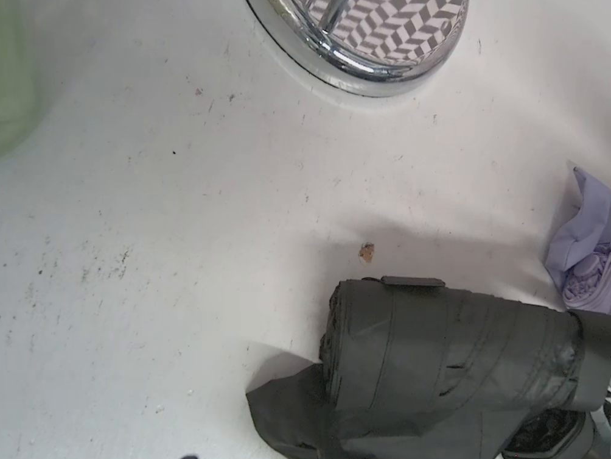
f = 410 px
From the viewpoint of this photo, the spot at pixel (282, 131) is 23.5 centimeters away.
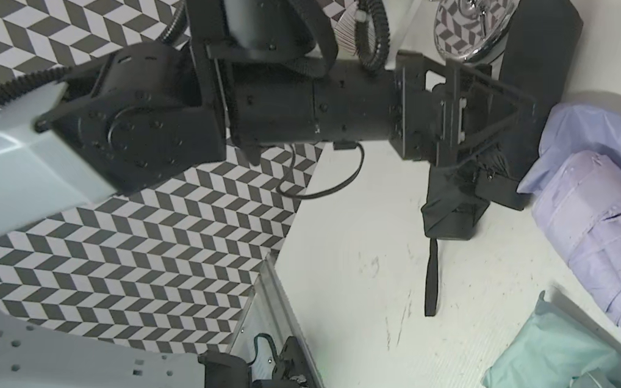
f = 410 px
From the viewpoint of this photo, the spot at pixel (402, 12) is 29.2 centimeters away.
